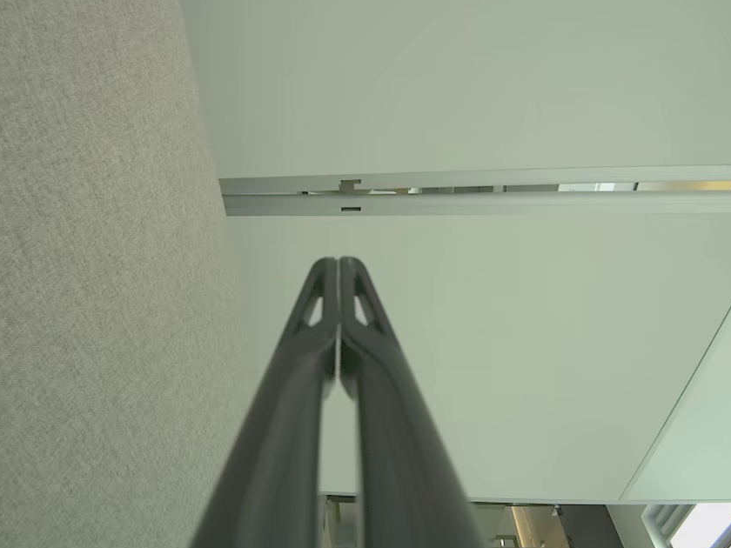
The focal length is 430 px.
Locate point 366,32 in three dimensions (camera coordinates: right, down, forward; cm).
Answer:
(0.4, -34.9, 58.5)

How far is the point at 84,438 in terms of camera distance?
0.689 feet

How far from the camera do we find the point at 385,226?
0.787 metres

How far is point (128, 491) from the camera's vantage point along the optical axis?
0.249 m

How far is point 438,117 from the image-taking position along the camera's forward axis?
2.181 ft

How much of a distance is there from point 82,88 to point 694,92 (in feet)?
2.683

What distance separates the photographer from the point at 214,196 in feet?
1.316

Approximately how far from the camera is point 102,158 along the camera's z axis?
218 mm

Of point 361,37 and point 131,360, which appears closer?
point 131,360

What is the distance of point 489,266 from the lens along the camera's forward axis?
84.4cm

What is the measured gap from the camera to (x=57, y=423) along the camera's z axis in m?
0.191

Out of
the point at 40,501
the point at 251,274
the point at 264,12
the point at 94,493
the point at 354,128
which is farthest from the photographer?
the point at 251,274

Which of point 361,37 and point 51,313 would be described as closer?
point 51,313

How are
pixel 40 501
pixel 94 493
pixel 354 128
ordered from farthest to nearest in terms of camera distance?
pixel 354 128 → pixel 94 493 → pixel 40 501

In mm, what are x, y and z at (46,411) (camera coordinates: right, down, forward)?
(-147, 65, 184)

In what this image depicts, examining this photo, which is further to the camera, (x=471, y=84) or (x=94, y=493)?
(x=471, y=84)

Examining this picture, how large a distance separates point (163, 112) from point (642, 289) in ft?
3.035

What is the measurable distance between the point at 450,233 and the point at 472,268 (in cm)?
9.4

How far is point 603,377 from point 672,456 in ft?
1.259

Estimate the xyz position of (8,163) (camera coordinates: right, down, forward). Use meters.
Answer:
(-0.148, -0.046, 0.157)

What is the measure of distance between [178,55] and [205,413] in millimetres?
306

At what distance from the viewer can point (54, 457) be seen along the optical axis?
190 millimetres

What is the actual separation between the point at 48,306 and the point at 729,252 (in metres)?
1.046
